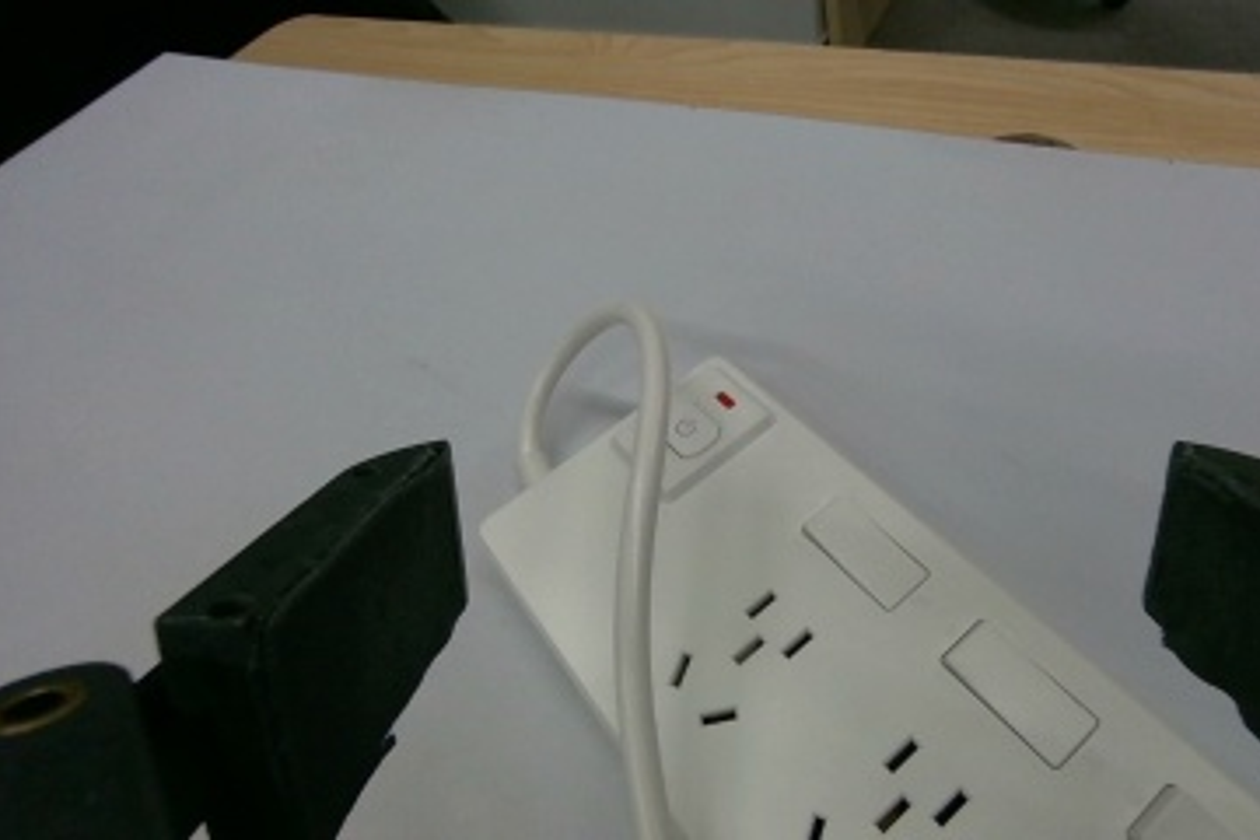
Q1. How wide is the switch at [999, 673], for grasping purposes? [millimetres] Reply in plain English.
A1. It measures about 12 millimetres.

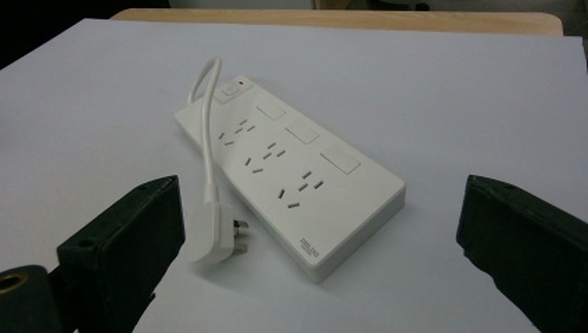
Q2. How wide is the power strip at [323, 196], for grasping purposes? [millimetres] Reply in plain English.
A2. It measures about 85 millimetres.

